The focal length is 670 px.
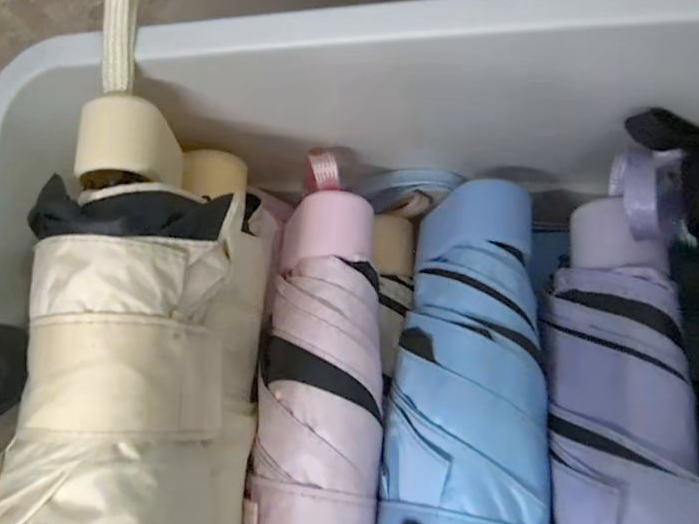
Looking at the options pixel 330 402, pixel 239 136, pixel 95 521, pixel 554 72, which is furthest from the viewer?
pixel 239 136

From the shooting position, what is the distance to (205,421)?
196mm

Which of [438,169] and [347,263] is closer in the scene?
[347,263]

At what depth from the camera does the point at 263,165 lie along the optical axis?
0.265 meters

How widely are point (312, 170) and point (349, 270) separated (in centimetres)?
3.9

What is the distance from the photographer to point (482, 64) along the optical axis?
196mm

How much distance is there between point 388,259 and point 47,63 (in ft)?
0.481

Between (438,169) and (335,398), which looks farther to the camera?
(438,169)

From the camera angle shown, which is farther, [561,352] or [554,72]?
[561,352]

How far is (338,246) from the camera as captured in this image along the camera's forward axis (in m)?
0.242

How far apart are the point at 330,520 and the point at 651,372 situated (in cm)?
10.0

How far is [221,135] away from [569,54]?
11.8 cm

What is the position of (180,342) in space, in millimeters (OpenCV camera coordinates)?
(-49, 21, 189)

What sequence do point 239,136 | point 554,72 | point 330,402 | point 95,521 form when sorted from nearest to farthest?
point 95,521 → point 554,72 → point 330,402 → point 239,136

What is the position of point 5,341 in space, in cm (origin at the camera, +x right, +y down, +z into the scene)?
(-10.7, 2.3, 19.8)

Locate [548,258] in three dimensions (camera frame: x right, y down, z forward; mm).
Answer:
(67, -3, 255)

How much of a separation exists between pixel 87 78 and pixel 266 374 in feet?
0.365

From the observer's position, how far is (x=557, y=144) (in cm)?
23.6

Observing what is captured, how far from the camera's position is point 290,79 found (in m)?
0.208

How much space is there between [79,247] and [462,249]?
12.9cm

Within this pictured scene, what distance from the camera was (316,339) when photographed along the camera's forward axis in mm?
229

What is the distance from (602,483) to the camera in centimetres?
20.0

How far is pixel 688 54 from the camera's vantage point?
0.189m
